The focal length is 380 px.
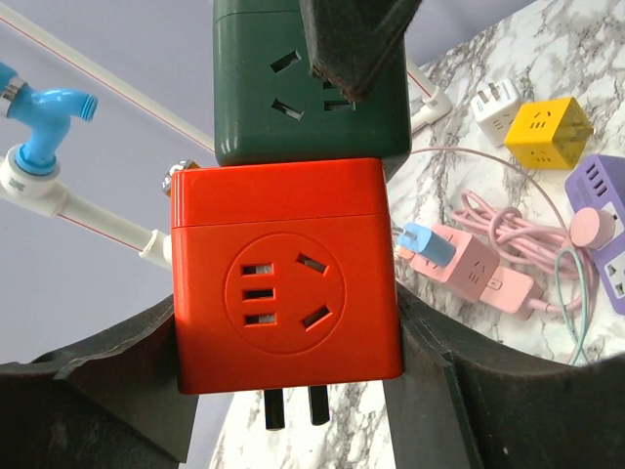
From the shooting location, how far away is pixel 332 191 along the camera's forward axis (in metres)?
0.102

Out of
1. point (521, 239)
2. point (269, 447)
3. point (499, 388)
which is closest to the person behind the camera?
point (499, 388)

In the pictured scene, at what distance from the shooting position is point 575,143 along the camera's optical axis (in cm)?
42.6

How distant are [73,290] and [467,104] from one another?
71.6 cm

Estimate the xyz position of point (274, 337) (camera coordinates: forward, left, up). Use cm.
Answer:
(9.9, 1.0, -2.5)

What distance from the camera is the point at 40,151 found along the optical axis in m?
0.304

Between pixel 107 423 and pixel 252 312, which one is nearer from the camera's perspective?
pixel 107 423

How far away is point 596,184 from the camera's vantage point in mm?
361

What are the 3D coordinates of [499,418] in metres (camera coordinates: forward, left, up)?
(0.056, -0.027, -0.026)

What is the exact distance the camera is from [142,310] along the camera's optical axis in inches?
26.75

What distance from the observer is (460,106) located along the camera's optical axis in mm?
642

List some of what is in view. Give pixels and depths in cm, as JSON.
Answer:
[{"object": "pink power strip", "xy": [479, 274], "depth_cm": 40.9}, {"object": "red cube", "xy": [288, 283], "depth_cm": 9.9}, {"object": "yellow cube", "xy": [547, 132], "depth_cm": 41.2}]

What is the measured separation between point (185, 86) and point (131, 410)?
80.2 cm

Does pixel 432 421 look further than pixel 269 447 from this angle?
No

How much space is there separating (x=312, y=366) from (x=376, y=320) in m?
0.020

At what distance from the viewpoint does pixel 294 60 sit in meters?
0.105

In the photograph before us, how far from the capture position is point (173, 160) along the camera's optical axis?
29.05 inches

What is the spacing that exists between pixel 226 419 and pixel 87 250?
40.3 centimetres
